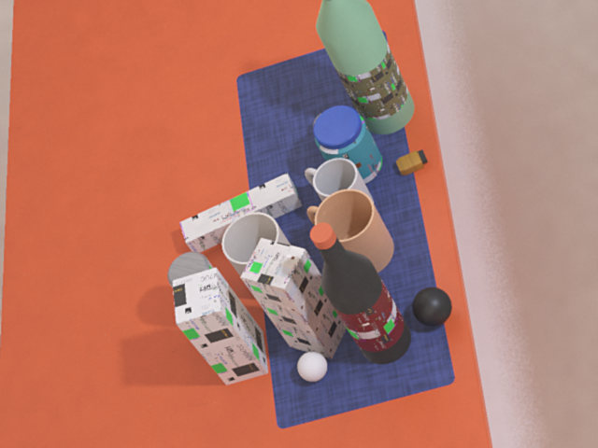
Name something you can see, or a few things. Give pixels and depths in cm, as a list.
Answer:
- ball (312, 366): 212.4 cm
- bottle (361, 300): 198.9 cm

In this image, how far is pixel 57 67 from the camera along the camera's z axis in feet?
8.803

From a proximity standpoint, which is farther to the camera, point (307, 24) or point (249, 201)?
point (307, 24)

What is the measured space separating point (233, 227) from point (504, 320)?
2.544 ft

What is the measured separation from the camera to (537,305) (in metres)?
2.795

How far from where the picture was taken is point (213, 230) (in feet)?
7.602

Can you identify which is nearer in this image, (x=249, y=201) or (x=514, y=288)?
(x=249, y=201)

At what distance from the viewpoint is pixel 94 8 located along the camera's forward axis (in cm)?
273.4

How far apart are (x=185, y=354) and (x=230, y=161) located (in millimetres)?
351

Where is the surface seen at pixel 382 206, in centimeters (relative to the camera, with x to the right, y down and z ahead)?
(12.8, -2.6, 228.2)

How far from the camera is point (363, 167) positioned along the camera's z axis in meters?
2.280

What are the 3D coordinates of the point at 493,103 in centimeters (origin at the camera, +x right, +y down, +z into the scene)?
(40.3, -25.0, 308.2)

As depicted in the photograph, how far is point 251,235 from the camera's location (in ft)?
7.407

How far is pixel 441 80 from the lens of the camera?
315.9cm

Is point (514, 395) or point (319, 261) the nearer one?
point (319, 261)

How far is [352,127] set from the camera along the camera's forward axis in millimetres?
2233

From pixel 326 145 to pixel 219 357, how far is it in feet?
1.181

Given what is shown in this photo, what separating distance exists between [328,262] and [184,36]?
2.644 feet
